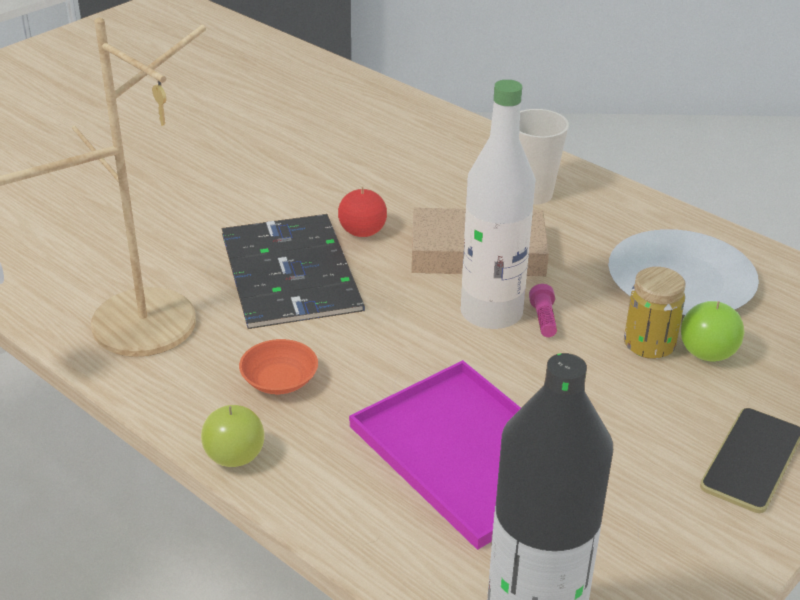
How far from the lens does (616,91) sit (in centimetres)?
376.7

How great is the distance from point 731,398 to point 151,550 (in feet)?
4.55

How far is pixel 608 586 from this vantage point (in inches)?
44.14

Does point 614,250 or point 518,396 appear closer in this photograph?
point 518,396

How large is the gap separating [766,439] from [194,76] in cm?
111.2

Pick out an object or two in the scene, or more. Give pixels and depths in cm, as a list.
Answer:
- book (290, 271): 150.0 cm
- jar (655, 312): 134.0 cm

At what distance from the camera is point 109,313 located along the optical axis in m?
1.42

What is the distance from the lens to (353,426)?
1.28 metres

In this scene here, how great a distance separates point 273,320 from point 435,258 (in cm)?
22.3

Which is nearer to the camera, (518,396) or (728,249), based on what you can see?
(518,396)

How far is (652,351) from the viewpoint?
137.4 cm

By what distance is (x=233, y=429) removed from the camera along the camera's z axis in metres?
1.20

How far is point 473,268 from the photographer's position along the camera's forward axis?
1.39 meters

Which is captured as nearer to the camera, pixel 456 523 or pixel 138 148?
pixel 456 523

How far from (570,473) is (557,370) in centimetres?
8.1

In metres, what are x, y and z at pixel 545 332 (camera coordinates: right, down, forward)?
(0.170, 0.038, 1.402)

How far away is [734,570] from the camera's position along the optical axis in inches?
44.81

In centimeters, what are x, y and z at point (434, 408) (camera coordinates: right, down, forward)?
(3.8, 11.9, 131.0)
